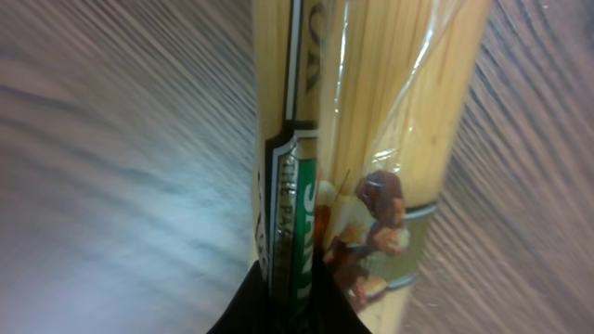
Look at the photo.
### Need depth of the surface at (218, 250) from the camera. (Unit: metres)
roughly 0.14 metres

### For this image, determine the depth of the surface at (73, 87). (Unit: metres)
roughly 0.11 metres

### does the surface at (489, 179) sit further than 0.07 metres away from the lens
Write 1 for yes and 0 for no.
1

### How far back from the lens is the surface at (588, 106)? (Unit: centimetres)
roughly 11 centimetres

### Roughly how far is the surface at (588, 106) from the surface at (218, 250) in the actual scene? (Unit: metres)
roughly 0.16 metres

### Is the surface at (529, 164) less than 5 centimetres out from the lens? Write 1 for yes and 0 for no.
0

